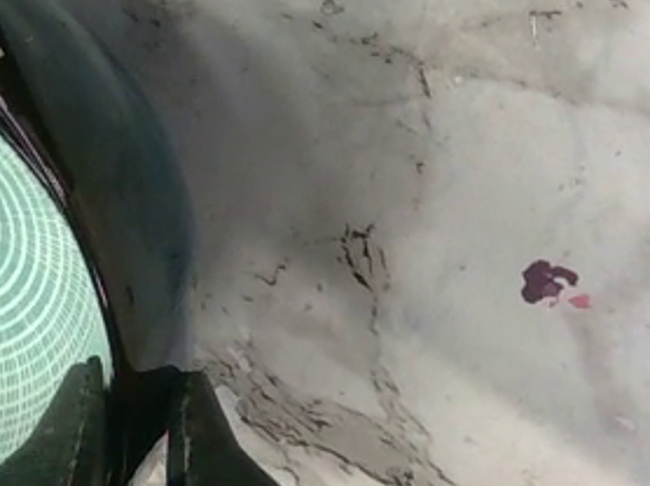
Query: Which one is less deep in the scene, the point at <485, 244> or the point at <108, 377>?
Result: The point at <108, 377>, it seems.
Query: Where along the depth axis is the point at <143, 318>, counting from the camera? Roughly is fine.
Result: It's 13 centimetres away.
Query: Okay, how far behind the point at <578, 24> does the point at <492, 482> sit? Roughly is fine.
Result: Looks like 4 centimetres.
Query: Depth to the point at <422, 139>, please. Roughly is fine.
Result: It's 17 centimetres away.
